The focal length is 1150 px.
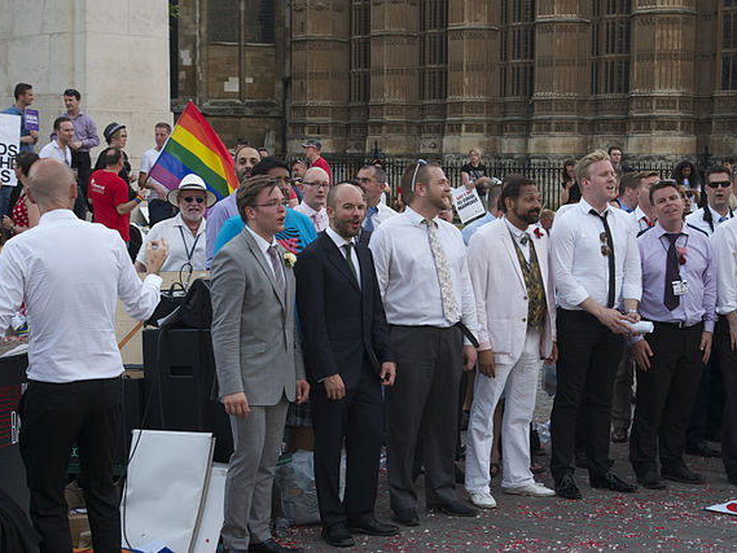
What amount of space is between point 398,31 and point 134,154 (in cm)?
1923

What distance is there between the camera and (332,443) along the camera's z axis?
682cm

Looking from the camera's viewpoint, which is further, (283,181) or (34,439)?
(283,181)

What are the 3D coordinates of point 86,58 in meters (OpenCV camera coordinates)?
(-3.09, -2.38, 12.68)

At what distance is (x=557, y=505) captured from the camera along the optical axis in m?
7.61

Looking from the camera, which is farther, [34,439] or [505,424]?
[505,424]

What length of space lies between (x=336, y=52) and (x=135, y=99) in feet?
67.4

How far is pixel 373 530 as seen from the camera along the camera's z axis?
691 centimetres

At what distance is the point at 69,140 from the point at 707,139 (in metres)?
19.1

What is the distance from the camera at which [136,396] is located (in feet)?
22.7

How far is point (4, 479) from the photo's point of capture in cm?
600

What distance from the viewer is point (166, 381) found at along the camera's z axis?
684cm

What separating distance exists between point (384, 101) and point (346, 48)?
2509 mm

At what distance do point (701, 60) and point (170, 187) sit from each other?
20935 mm

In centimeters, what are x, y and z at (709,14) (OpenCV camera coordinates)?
(815, -626, 2753)

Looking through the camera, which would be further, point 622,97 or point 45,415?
point 622,97

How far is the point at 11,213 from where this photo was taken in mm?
13478

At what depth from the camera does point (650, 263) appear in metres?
8.19

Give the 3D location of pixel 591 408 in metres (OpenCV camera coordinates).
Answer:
(1.56, 0.92, 8.06)

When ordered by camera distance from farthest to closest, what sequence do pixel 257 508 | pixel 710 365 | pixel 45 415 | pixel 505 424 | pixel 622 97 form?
pixel 622 97, pixel 710 365, pixel 505 424, pixel 257 508, pixel 45 415

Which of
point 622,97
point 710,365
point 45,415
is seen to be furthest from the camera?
point 622,97

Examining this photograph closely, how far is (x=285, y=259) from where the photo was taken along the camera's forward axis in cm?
663

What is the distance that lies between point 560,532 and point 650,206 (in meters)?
3.64
